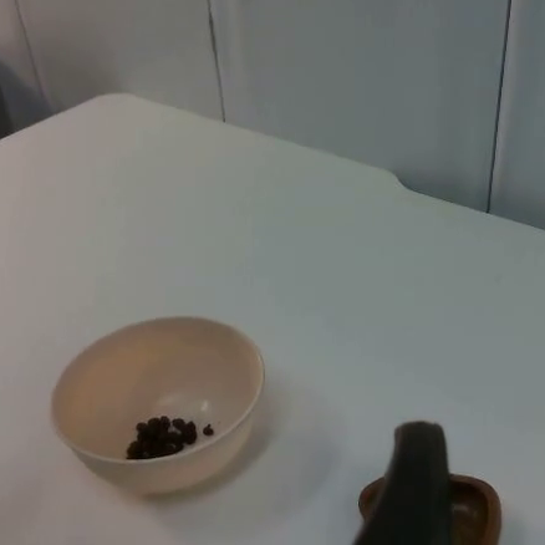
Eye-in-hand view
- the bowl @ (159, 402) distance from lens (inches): 23.6
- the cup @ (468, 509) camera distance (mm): 511
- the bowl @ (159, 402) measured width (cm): 14.2
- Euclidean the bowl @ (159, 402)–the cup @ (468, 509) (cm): 25.4
